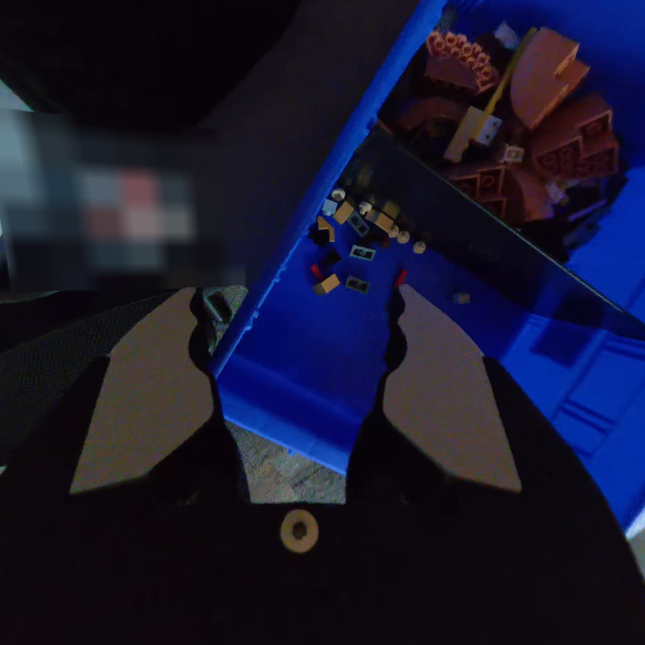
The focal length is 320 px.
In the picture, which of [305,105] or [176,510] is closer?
[176,510]

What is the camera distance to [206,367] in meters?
0.10

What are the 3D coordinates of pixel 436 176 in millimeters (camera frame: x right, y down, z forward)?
(47, -62, 136)

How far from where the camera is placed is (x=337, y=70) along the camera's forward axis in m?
0.19

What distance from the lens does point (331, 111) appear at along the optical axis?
7.65 inches

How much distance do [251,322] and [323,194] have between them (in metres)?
0.05

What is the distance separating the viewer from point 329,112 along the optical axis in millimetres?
194

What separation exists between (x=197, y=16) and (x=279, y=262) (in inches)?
6.06

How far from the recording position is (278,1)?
6.56 inches

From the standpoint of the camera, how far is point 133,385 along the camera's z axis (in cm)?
7.6

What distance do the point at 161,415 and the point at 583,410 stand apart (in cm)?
23.1

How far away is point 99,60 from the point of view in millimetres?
149

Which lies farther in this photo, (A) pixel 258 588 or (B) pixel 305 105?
(B) pixel 305 105

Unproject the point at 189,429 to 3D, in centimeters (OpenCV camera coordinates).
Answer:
(-2.9, 2.3, 6.7)

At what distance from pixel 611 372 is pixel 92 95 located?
1.059ft

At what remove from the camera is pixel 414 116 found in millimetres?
185

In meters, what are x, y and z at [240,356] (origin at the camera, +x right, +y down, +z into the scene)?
(-0.055, 0.021, 0.204)

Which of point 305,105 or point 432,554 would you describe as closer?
point 432,554

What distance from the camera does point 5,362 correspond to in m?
0.24

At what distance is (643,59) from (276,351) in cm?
26.3
